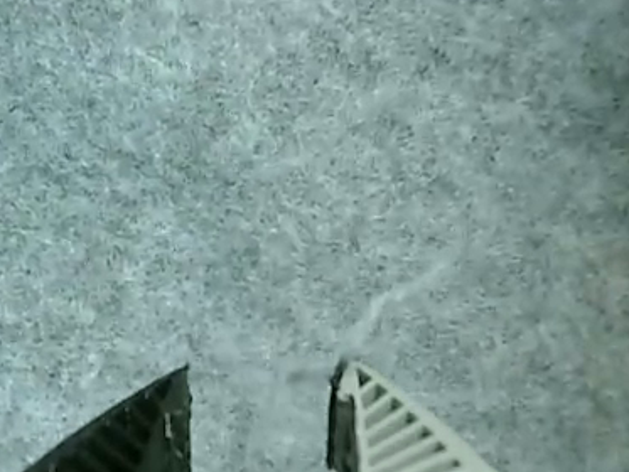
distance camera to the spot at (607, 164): 16.7 centimetres
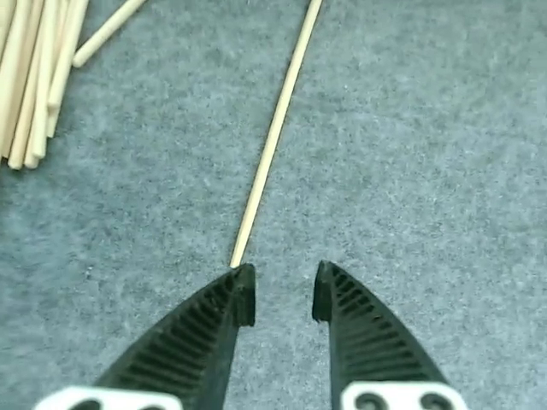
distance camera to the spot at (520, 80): 24.4 centimetres
